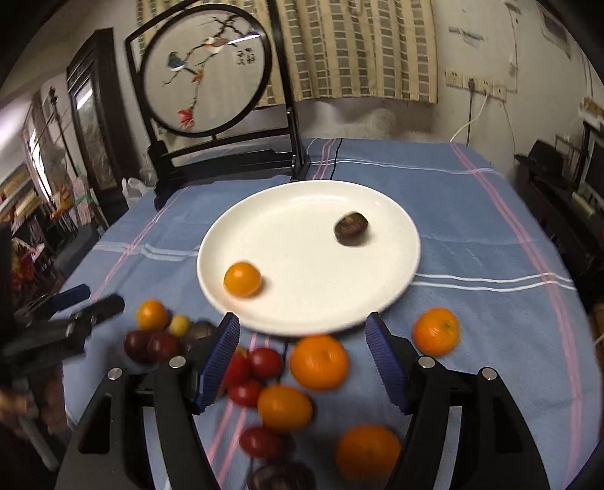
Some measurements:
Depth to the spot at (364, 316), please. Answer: Seen from the camera, the spot at (364, 316) lies at a depth of 17.4 centimeters.
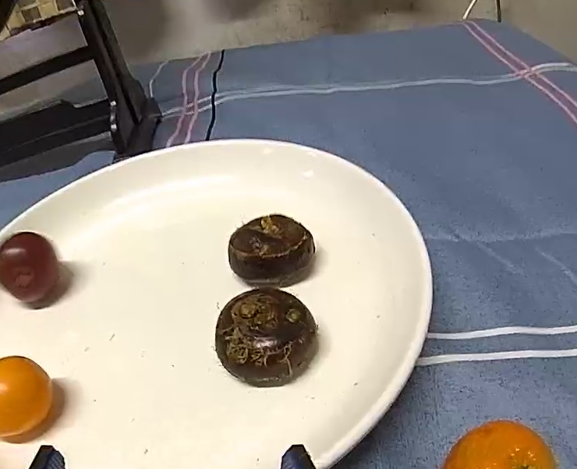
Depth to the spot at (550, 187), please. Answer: Seen from the camera, the spot at (550, 187) lies at a depth of 28.4 centimeters.
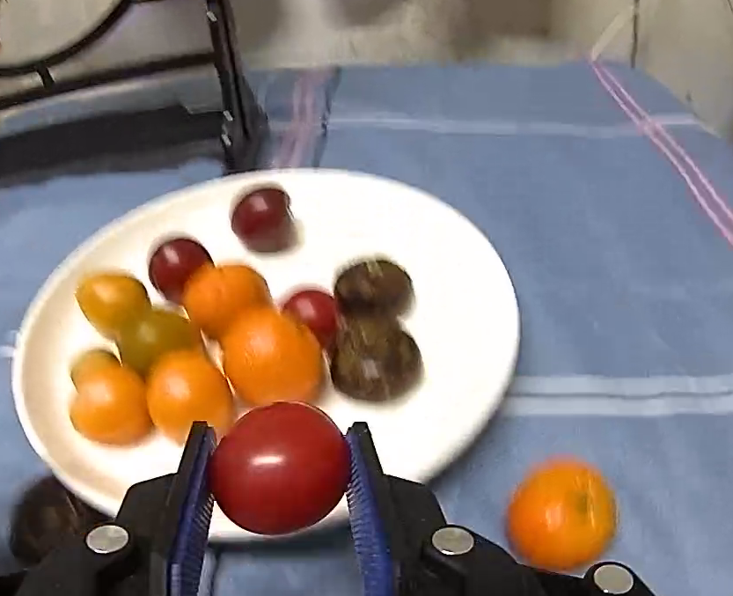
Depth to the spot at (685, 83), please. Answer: Seen from the camera, the spot at (685, 83) lies at a depth of 98.4 centimeters.
